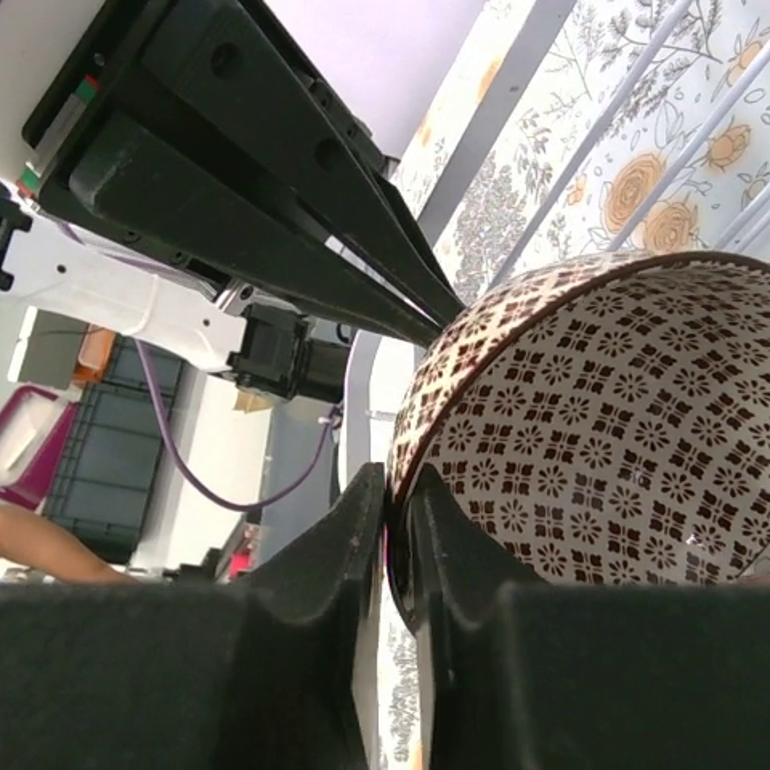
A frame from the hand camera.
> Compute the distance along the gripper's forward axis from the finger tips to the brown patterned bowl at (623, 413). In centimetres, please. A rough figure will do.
4 cm in the pointing direction.
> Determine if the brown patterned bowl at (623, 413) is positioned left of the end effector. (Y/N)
N
